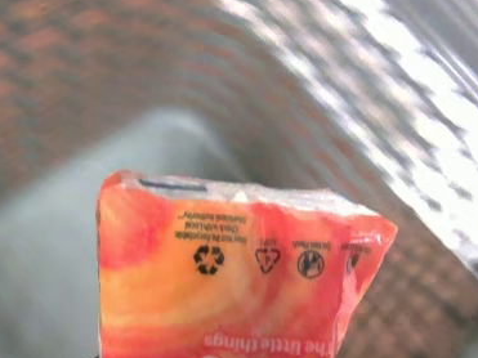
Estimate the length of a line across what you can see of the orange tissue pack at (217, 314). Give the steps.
True size ≈ 4.2 cm
Opposite edges: (101, 314), (351, 314)
Size in the image = 351 - 101 = 250 px
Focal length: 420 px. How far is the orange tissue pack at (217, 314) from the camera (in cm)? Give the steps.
Depth = focal length · true size / size in the image = 420 · 4.2 / 250 = 7.1 cm
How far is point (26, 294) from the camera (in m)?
0.34
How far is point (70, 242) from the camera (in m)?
0.37
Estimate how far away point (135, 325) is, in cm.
7.0
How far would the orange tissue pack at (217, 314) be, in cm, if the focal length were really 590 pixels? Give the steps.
Depth = focal length · true size / size in the image = 590 · 4.2 / 250 = 9.9 cm
